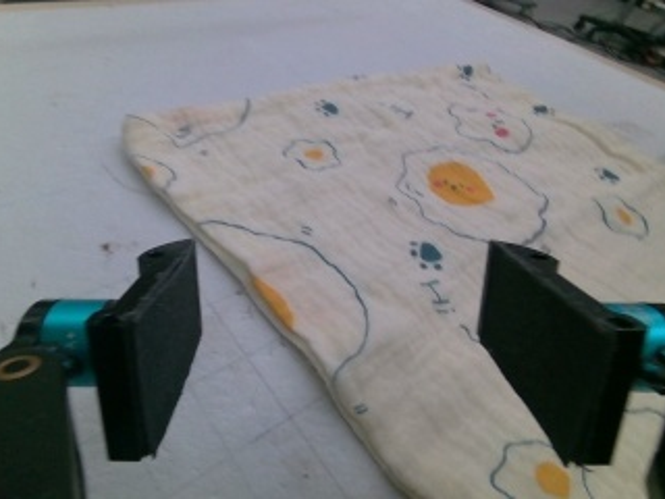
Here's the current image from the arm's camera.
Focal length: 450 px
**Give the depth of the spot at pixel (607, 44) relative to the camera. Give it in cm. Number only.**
299.0

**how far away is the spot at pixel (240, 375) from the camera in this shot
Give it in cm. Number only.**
13.8

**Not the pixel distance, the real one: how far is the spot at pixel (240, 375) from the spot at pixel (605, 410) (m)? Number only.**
0.098

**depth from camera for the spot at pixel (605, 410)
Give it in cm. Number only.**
7.1

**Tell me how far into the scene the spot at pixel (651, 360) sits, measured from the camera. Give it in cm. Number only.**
7.5

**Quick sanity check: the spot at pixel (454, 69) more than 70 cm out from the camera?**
No.

